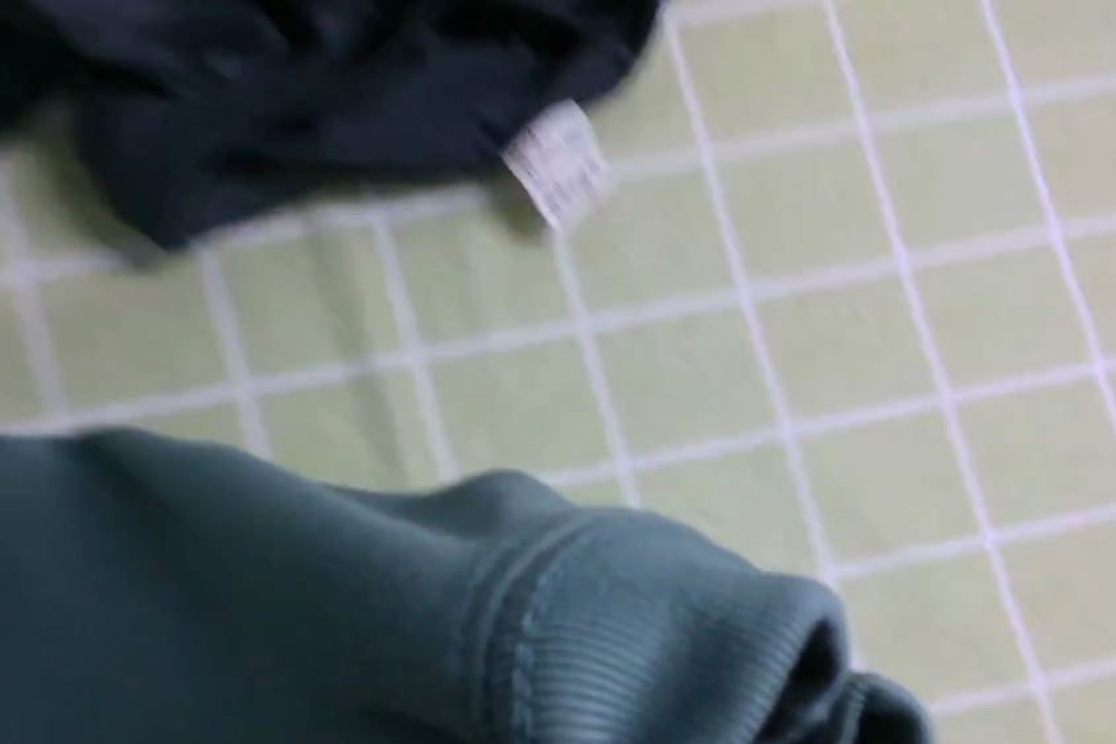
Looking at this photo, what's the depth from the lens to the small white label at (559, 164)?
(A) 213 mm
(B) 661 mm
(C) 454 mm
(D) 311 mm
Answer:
D
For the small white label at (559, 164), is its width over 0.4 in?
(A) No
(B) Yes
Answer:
B
